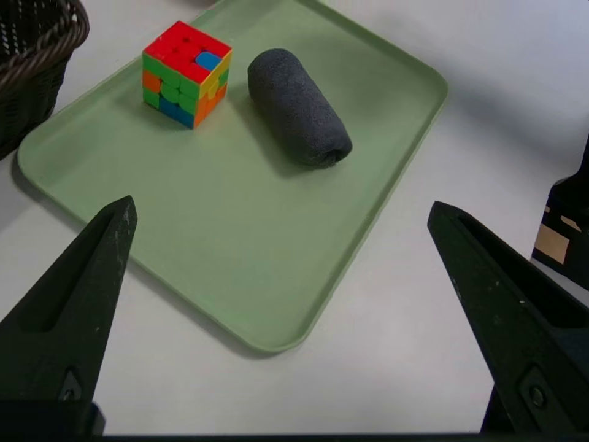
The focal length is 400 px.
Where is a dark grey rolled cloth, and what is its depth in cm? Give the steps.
Position in the image: (299, 108)
Edges: (256, 56), (332, 165)
Size in the image = √((332 − 256)² + (165 − 56)²) = 133 px
Actual size ≈ 12.0 cm
Distance = focal length × actual size ÷ size in the image = 400 × 12.0 ÷ 133 = 36.1 cm
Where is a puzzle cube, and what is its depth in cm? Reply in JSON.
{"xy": [184, 73], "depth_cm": 31.2}
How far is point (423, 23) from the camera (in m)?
0.508
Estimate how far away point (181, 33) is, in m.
0.334
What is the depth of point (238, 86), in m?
0.396
